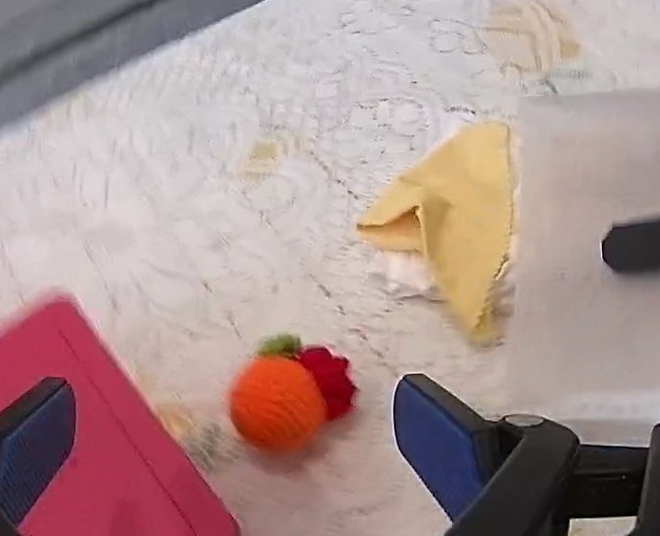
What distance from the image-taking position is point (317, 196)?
41.2cm

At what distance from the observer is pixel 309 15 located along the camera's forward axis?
0.534m

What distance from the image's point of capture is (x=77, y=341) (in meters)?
0.211

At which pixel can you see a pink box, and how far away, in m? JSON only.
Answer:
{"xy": [127, 470], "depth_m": 0.181}

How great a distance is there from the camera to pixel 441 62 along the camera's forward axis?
18.49 inches

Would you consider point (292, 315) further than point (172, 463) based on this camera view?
Yes

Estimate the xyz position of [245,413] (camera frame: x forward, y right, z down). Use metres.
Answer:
(0.290, -0.034, 0.061)

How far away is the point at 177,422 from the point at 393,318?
4.61 inches

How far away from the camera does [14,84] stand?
132.0cm

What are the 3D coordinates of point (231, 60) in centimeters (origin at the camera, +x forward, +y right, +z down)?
(51.3, -7.2, -15.5)

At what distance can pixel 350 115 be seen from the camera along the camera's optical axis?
0.450 m

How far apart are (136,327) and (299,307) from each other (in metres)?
0.089

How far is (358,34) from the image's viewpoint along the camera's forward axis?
1.661ft

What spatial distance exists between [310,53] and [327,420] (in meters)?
0.293

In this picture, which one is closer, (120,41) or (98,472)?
(98,472)

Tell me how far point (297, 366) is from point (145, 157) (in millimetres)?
226

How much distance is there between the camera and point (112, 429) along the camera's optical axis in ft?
0.621

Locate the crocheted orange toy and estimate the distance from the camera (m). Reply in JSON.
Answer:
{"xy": [275, 405], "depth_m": 0.288}

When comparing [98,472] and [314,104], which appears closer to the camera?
[98,472]
